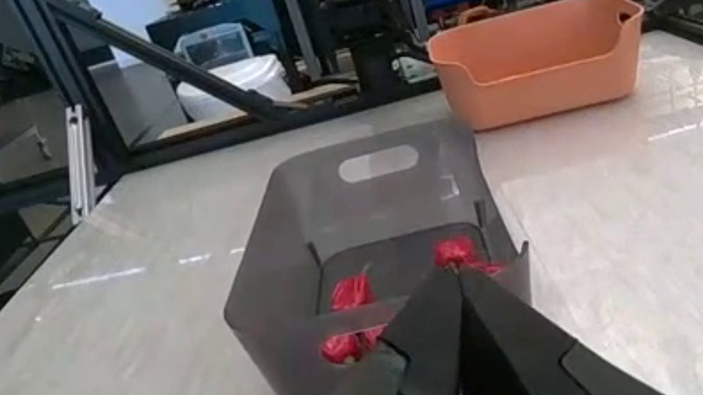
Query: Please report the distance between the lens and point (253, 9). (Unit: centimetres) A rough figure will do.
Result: Approximately 266 cm.
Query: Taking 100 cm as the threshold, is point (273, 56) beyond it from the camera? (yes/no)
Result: Yes.
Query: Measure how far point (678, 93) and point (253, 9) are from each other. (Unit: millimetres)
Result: Approximately 2389 mm.
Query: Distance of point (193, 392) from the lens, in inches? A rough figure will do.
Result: Approximately 14 in.
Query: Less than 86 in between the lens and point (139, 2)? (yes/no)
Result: No.
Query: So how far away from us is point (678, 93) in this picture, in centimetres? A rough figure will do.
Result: Approximately 51 cm.
